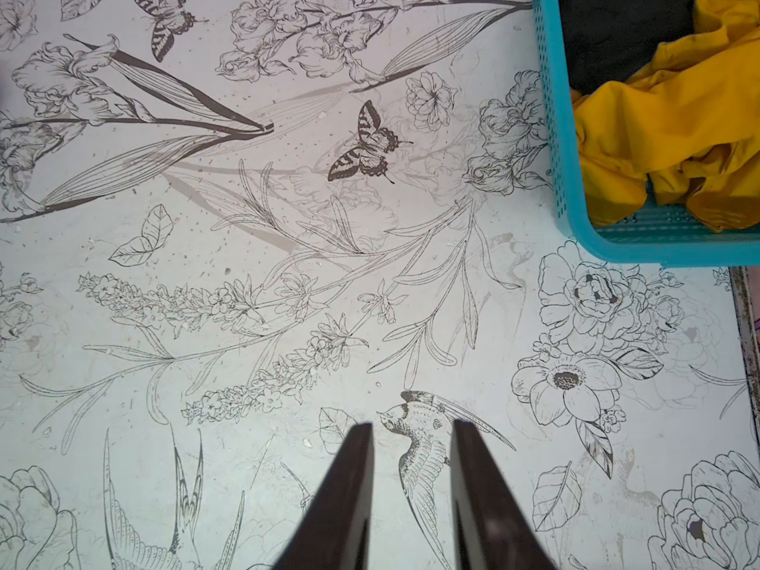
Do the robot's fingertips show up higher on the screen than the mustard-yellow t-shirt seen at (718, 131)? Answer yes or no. no
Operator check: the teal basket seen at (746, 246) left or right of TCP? right
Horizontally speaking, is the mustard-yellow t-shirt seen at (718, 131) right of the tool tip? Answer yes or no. yes
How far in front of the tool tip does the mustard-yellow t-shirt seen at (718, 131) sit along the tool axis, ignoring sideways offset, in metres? roughly 0.21 metres
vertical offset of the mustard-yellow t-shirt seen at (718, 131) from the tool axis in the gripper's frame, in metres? 0.03 metres up
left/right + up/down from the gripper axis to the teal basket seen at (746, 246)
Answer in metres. 0.23 metres right and 0.03 metres down
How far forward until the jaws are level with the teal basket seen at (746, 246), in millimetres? roughly 166 millimetres
